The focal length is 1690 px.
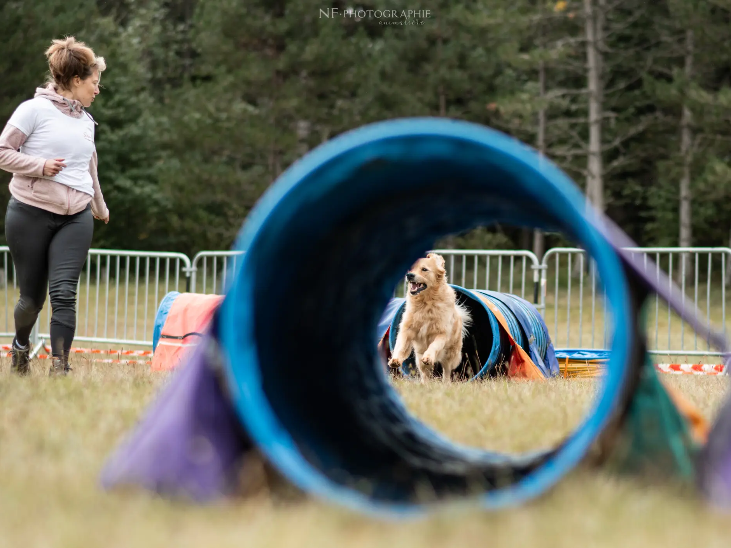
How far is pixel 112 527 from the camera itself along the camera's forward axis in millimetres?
4324

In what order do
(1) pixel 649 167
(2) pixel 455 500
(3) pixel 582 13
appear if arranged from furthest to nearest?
(1) pixel 649 167
(3) pixel 582 13
(2) pixel 455 500

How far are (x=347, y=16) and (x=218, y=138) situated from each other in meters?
5.75

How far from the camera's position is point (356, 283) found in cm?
746

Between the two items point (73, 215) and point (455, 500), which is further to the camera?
point (73, 215)

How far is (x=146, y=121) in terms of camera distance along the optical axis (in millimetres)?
52383

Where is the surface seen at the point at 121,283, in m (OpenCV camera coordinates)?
(-5.74, 0.23, 39.75)

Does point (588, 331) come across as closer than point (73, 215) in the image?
No

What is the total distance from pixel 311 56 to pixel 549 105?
6098mm

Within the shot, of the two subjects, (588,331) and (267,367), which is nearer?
(267,367)

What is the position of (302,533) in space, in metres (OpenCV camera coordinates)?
(-0.16, 0.64, 4.21)

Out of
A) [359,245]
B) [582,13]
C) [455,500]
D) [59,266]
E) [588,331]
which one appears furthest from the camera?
[582,13]

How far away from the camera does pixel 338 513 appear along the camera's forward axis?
4442 mm

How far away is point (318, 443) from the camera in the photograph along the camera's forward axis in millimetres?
5939

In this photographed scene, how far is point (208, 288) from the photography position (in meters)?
33.5

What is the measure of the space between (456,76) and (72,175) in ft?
117

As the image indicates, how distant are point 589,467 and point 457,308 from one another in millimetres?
9786

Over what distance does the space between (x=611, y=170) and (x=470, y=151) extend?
4325cm

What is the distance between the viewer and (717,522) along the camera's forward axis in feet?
14.8

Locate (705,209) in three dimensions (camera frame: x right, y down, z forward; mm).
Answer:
(9389, -1779, 46728)

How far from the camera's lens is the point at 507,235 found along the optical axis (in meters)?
56.0

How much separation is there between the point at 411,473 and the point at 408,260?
9.63 feet

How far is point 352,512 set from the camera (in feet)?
14.4
